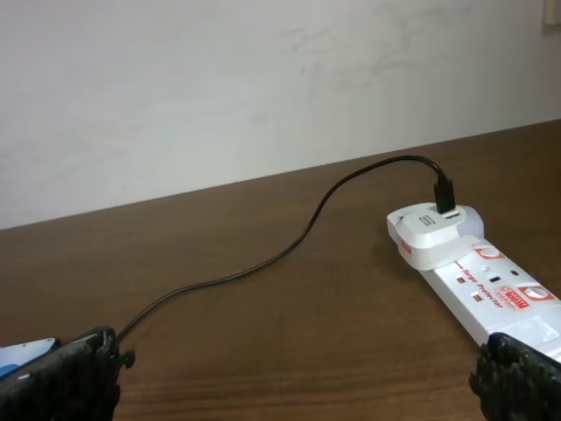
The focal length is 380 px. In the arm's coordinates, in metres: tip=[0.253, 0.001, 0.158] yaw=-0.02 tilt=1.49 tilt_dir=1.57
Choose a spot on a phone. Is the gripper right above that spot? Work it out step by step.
Phone: at (9, 357)
Where the gripper would land: below the picture
Offset right in the picture ≈ -0.333 m
Offset up in the picture ≈ 0.183 m
Picture right, in the arm's axes = (cos(yaw), sin(yaw)) = (cos(-0.02), sin(-0.02)) = (1.000, -0.020)
Picture up, in the arm's axes = (-sin(yaw), cos(yaw)) = (0.020, 1.000)
Move = offset right × picture right + offset up × picture up = -0.333 × (1.000, -0.020) + 0.183 × (0.020, 1.000) = (-0.329, 0.190) m
New position = tip + move = (0.253, 0.001) + (-0.329, 0.190) = (-0.076, 0.191) m
Length of the move = √((-0.329)² + 0.190²) = 0.380 m
Lined up (within 0.02 m)? 0.380 ≥ 0.02, so no
